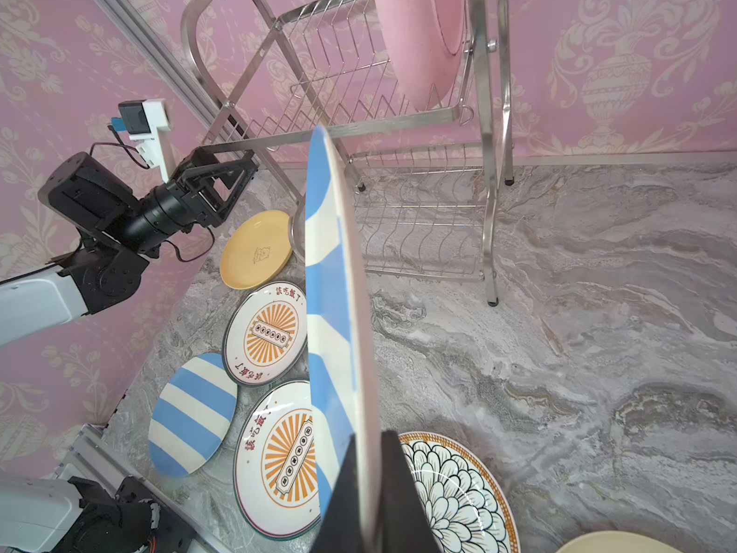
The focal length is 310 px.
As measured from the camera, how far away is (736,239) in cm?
40.8

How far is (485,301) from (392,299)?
0.156 metres

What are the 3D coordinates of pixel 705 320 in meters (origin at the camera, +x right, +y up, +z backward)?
(0.416, -0.051, -0.383)

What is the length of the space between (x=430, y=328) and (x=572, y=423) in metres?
0.214

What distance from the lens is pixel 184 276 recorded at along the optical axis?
0.853 metres

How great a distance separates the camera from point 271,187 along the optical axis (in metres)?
0.857

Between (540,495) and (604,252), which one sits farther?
(604,252)

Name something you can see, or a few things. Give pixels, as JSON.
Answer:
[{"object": "blue-white striped plate", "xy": [333, 297]}]

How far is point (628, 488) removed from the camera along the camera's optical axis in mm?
345

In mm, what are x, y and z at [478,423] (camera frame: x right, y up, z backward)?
(149, -185, -425)

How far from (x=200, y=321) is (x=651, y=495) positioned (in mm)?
797

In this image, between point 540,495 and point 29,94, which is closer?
point 540,495

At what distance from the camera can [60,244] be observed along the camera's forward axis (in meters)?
0.631

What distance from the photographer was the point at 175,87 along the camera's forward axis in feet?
2.486

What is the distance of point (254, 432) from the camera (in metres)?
0.530

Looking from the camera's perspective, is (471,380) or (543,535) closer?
(543,535)

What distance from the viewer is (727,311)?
0.378m

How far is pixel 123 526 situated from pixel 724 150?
3.429 ft
